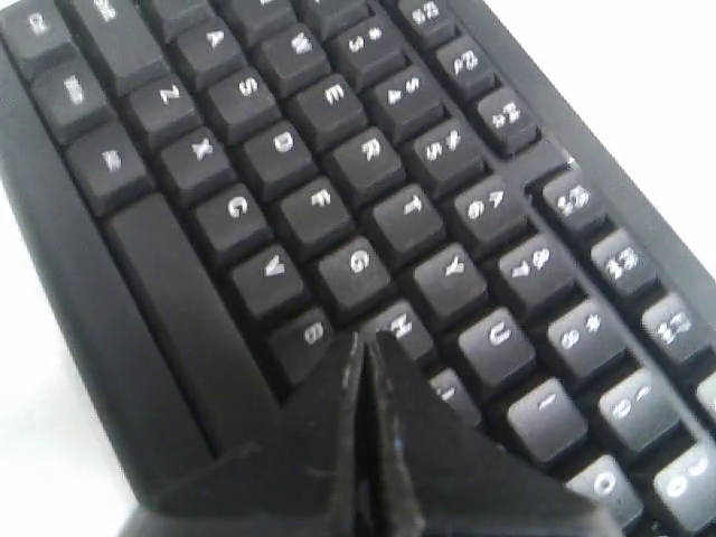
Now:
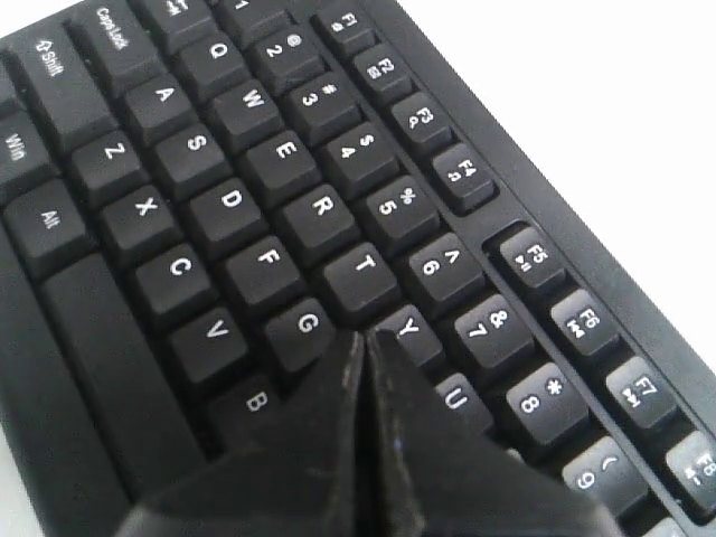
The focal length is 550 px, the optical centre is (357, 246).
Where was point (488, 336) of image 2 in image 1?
[530, 274]
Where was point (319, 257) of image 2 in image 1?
[368, 199]
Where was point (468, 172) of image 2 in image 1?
[512, 116]
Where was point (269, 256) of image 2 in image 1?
[320, 198]
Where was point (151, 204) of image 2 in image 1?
[207, 145]
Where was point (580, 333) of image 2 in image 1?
[618, 273]
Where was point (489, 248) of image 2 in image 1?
[532, 191]
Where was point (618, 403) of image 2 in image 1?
[653, 339]
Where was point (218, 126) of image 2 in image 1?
[268, 70]
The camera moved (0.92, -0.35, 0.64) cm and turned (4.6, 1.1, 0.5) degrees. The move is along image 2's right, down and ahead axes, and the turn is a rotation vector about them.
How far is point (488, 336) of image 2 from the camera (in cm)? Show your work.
Match in image 1: (530, 274)
Lens distortion: small
Corrected for the turn = (530, 274) rotated by (-4.6, -1.1, -0.5) degrees = (520, 317)
Parallax in x = 520 - 488 = 32 px
Pixels from centre = 520 - 357 = 163 px
Depth = (focal length · move right - pixels from centre · move ahead) / parallax = (550 · 0.92 - 163 · 0.64) / 32 = (506 - 104.32) / 32 = 401.68 / 32 = 12.6 cm
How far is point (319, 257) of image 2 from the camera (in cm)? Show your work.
Match in image 1: (368, 199)
Lens distortion: small
Corrected for the turn = (368, 199) rotated by (-4.6, -1.1, -0.5) degrees = (357, 243)
Parallax in x = 357 - 319 = 38 px
Pixels from centre = 357 - 357 = 0 px
Depth = (focal length · move right - pixels from centre · move ahead) / parallax = (550 · 0.92 - 0 · 0.64) / 38 = (506 - 0) / 38 = 506 / 38 = 13.3 cm
